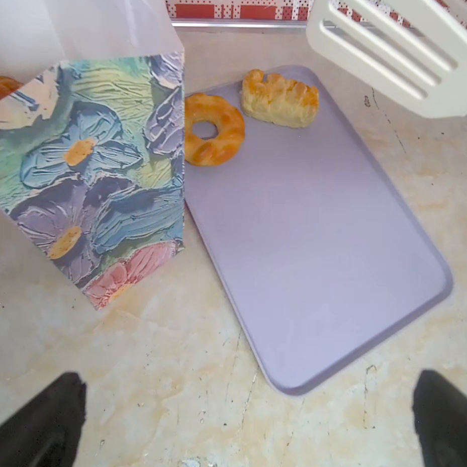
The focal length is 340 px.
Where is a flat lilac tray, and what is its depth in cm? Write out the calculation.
Pixel: (307, 241)
Edges: (240, 151), (374, 346)
Size in the image = √((374 − 240)² + (346 − 151)²) = 237 px
Real size ≈ 27.7 cm
Depth = focal length × real size ÷ size in the image = 340 × 27.7 ÷ 237 = 39.7 cm
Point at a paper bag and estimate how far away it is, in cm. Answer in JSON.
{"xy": [93, 173], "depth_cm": 21.3}
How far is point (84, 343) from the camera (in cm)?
34.1
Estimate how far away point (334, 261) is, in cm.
41.6
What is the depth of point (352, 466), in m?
0.329
